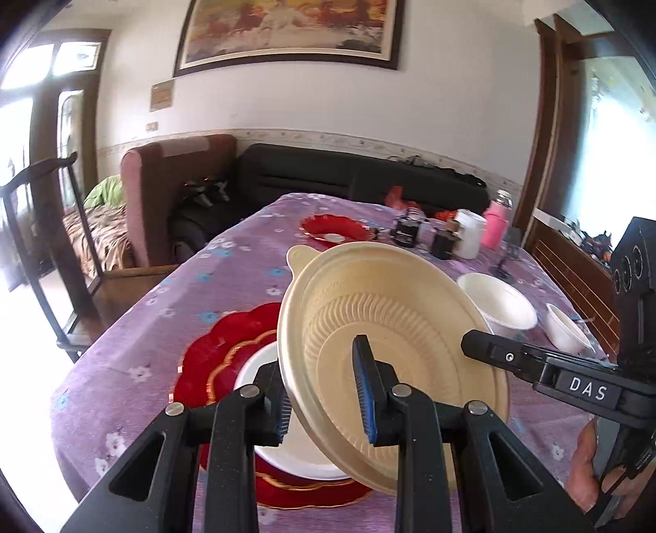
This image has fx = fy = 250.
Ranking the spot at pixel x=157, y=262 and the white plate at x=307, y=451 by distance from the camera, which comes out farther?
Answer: The spot at pixel x=157, y=262
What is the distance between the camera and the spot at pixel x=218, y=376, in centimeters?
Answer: 19.6 centimeters
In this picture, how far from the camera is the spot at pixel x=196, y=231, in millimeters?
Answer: 1213 millimeters
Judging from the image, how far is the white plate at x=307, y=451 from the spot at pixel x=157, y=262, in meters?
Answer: 1.498 meters
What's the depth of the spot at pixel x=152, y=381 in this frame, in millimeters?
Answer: 189 millimeters
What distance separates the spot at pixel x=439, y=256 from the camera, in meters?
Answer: 0.546 meters
